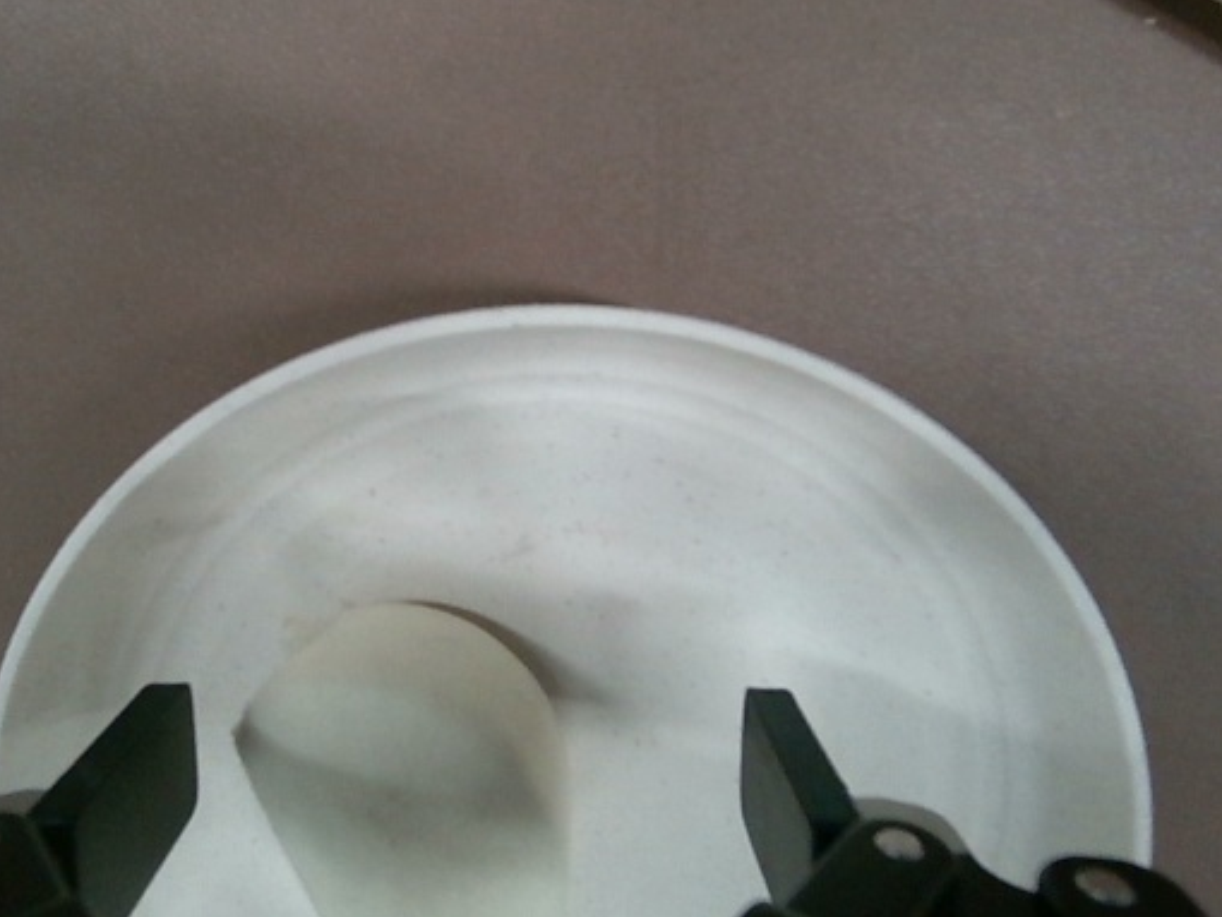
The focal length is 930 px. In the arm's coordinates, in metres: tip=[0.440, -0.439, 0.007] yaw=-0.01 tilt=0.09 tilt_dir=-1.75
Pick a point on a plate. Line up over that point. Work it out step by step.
Plate: pixel (692, 514)
Going straight down, the gripper lands at: (468, 741)
Offset right in the picture ≈ 0.041 m
Offset up in the picture ≈ 0.038 m
Picture right, in the arm's axes = (cos(yaw), sin(yaw)) = (cos(-0.01), sin(-0.01)) = (1.000, -0.010)
Picture up, in the arm's axes = (-sin(yaw), cos(yaw)) = (0.010, 1.000)
Move = offset right × picture right + offset up × picture up = 0.041 × (1.000, -0.010) + 0.038 × (0.010, 1.000) = (0.041, 0.038) m
New position = tip + move = (0.440, -0.439) + (0.041, 0.038) = (0.481, -0.401) m
Length of the move = √(0.041² + 0.038²) = 0.056 m
Lined up already (within 0.02 m)? 0.056 ≥ 0.02, so no
